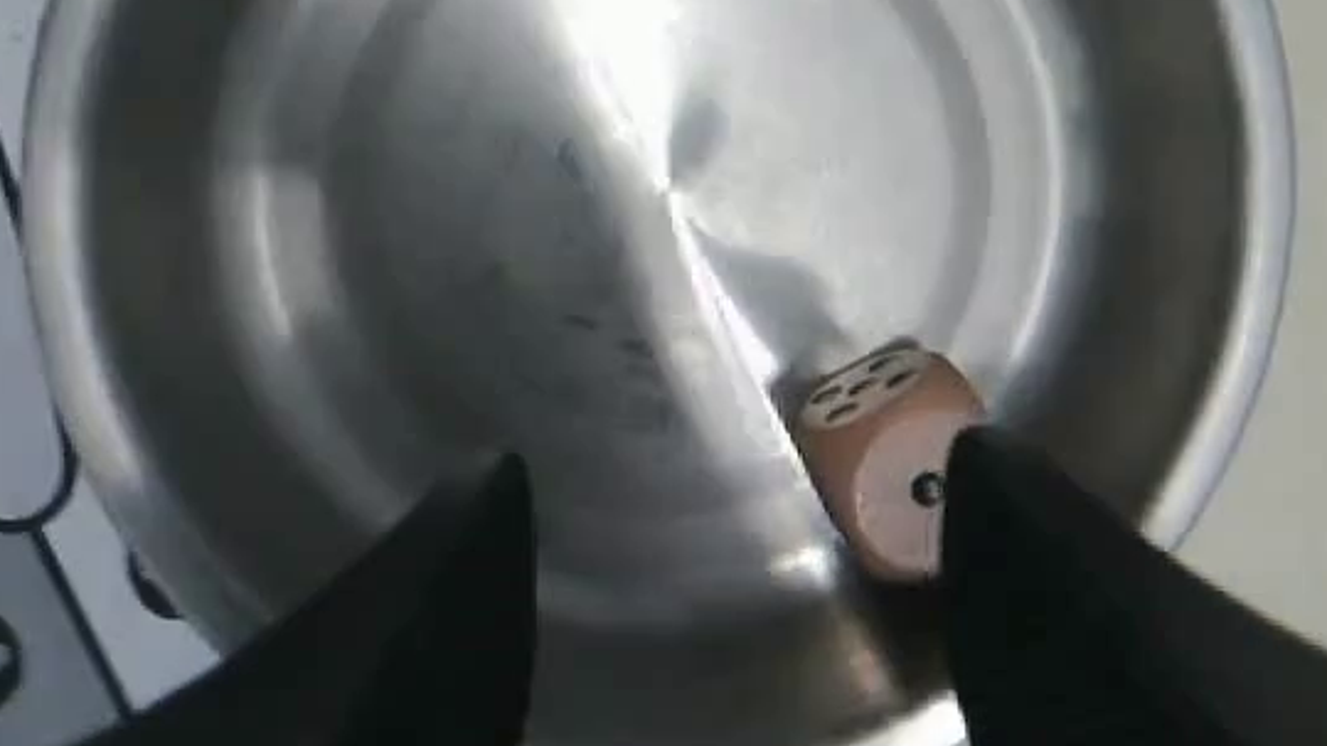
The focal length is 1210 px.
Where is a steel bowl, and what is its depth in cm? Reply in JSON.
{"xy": [535, 80], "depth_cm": 21.3}
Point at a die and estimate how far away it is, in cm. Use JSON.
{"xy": [875, 429], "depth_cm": 19.2}
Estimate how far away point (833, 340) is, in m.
0.221
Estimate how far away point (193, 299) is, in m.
0.197
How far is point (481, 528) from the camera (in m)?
0.098
